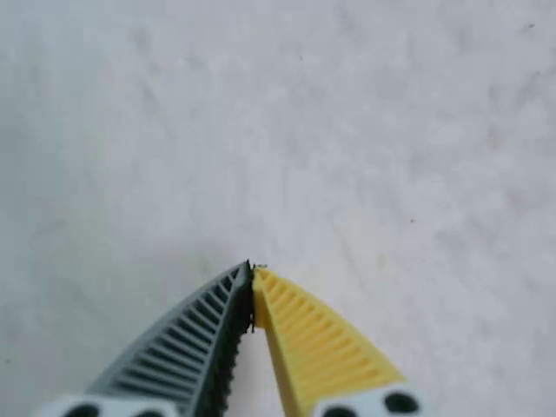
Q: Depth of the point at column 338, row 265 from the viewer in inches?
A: 5.7
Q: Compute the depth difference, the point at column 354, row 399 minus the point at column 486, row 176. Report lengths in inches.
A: -2.8
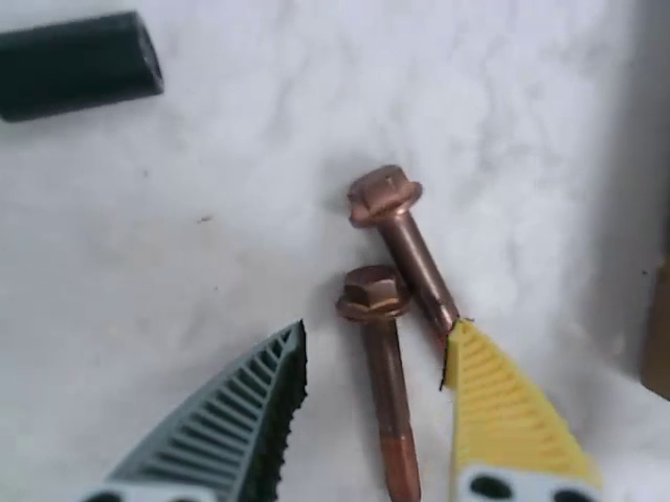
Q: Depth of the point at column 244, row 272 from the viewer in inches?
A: 5.0
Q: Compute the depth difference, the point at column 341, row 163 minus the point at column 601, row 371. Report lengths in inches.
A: -0.9
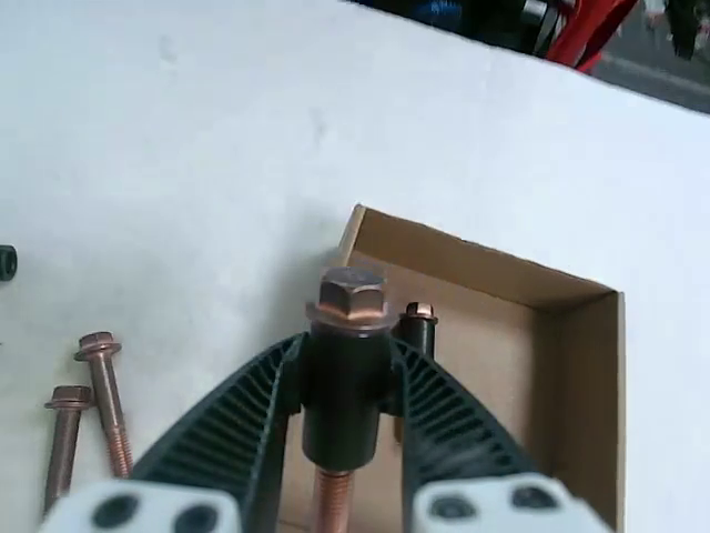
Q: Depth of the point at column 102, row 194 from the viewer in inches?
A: 10.9
